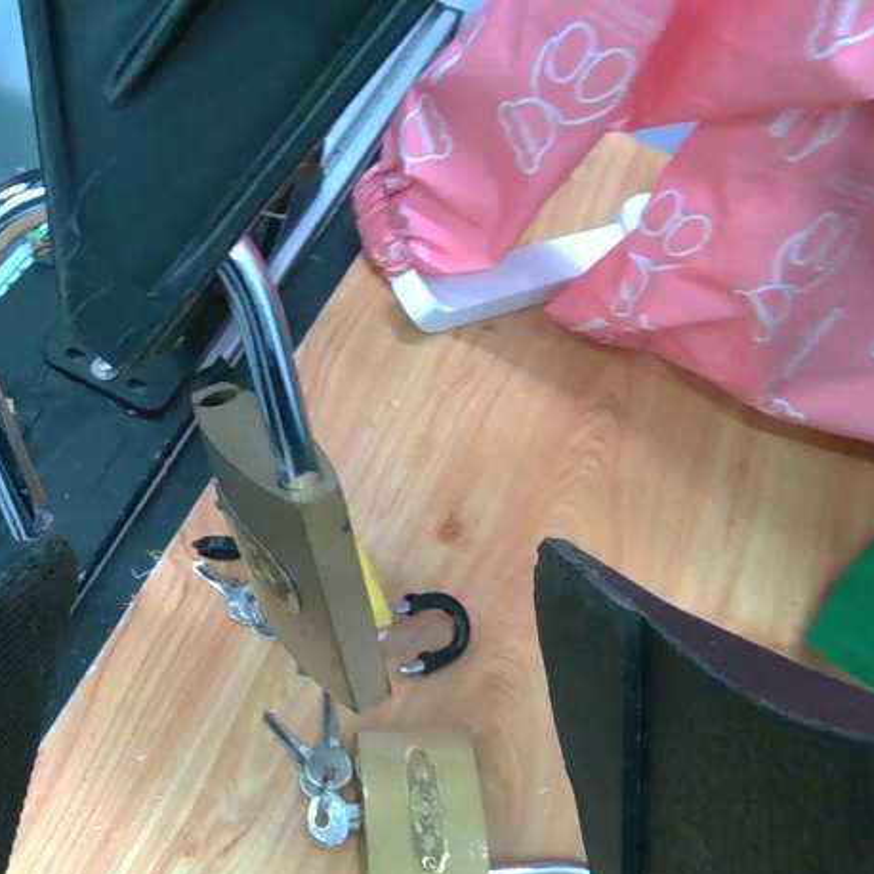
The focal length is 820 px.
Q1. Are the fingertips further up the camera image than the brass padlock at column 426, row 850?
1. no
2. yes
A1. 2.

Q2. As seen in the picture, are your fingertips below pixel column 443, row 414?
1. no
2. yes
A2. 2.

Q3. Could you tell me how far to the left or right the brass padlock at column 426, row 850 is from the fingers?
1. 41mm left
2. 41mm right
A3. 2.

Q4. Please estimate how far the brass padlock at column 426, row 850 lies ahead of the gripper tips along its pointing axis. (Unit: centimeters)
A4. 0.9cm

